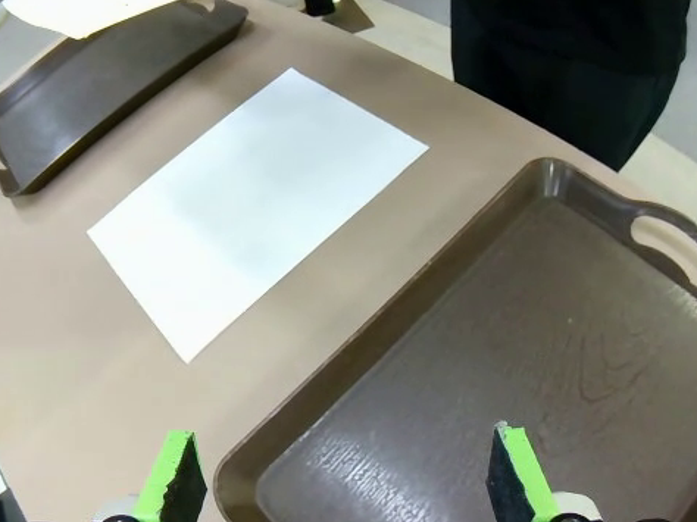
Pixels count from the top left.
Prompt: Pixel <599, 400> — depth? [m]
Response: Roughly 0.33 metres

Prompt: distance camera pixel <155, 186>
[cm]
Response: Roughly 50 centimetres

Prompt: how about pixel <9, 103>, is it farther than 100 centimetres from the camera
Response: No

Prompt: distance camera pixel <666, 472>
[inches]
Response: Roughly 12 inches

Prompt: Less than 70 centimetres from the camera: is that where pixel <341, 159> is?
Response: Yes

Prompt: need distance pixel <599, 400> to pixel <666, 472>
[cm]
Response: Roughly 7 centimetres

